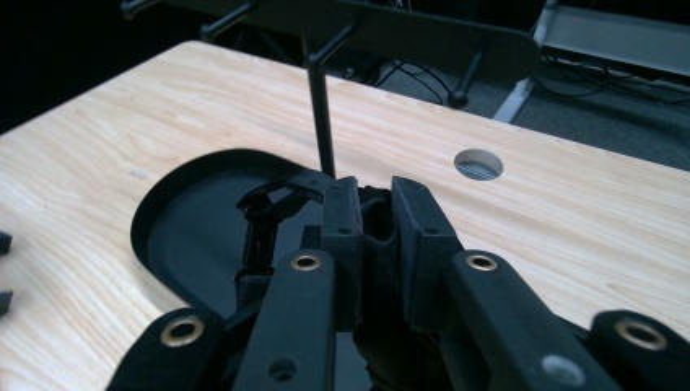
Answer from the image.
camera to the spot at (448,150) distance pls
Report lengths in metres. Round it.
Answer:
Roughly 0.39 metres.
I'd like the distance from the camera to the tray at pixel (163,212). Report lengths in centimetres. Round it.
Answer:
Approximately 34 centimetres.
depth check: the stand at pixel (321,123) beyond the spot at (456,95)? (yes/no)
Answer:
yes
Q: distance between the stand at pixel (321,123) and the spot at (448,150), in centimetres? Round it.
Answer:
Approximately 18 centimetres.
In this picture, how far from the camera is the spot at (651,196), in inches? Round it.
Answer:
About 13 inches.
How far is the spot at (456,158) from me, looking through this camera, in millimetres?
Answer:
Maybe 382 millimetres.
